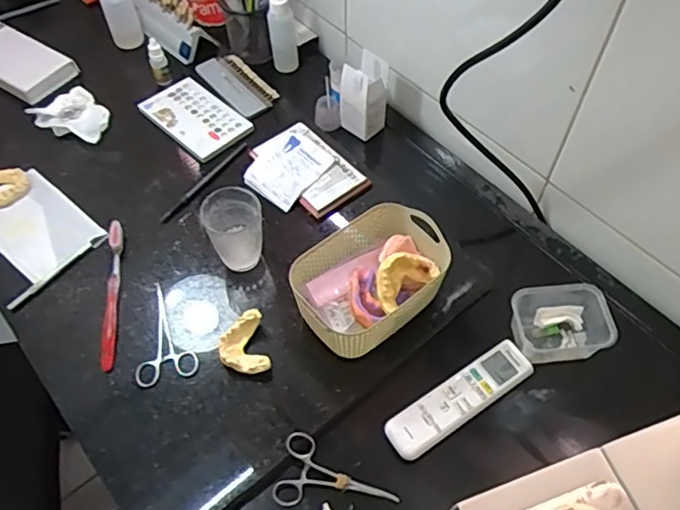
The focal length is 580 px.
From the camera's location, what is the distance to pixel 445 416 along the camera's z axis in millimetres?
620

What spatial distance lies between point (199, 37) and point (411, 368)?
2.148ft

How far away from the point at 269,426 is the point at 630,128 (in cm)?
50.2

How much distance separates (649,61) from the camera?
0.555 m

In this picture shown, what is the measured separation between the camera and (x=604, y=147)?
0.659m

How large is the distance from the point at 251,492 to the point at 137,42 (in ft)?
2.464

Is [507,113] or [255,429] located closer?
[255,429]

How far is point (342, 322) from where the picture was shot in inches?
26.14

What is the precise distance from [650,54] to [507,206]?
11.22 inches

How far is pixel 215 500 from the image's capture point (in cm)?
58.5

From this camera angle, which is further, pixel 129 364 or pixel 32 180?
pixel 32 180

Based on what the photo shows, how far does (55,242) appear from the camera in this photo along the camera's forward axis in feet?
2.505

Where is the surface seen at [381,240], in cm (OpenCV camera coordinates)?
(4.9, -1.8, 69.0)

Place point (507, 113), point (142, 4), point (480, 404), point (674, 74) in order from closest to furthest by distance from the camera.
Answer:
point (674, 74) → point (480, 404) → point (507, 113) → point (142, 4)

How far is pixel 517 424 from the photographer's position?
0.633 m

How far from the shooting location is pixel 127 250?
750 millimetres

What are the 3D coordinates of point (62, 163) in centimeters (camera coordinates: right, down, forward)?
(-40.2, -13.3, 86.2)

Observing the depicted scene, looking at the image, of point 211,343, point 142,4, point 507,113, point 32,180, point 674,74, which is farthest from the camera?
point 211,343

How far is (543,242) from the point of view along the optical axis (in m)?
0.754

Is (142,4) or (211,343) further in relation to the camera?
(211,343)

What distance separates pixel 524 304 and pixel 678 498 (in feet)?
1.015

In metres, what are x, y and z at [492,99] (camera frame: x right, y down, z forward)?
(0.187, -0.190, 0.702)

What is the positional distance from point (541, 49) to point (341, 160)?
0.964 ft
